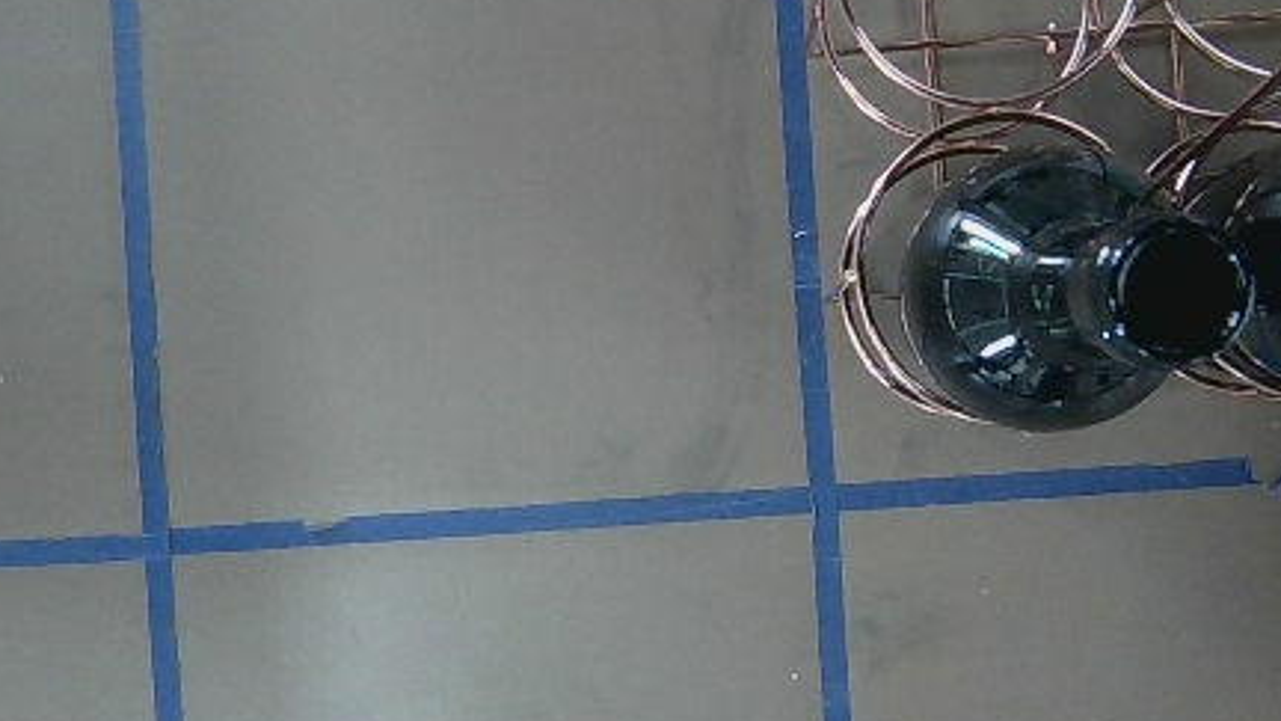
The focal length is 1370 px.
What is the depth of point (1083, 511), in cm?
49.4
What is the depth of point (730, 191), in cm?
49.7
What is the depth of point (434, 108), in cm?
49.9
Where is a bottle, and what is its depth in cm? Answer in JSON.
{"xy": [1057, 295], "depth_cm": 28.4}
